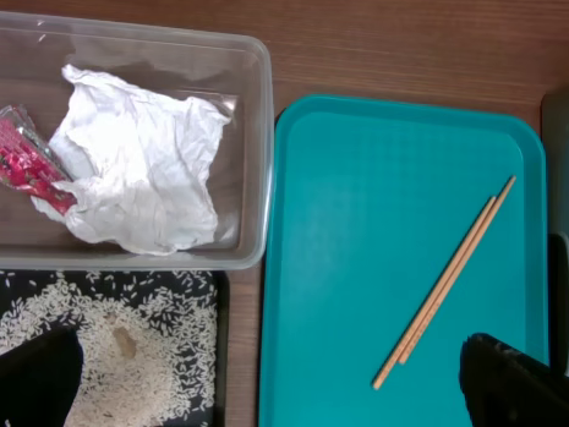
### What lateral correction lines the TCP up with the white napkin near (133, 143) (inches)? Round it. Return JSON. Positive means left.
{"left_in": 5}

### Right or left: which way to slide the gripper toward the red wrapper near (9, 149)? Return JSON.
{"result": "left"}

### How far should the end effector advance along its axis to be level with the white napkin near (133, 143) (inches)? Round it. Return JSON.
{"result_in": 11}

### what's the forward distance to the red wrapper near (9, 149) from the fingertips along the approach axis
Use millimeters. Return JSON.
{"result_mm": 259}

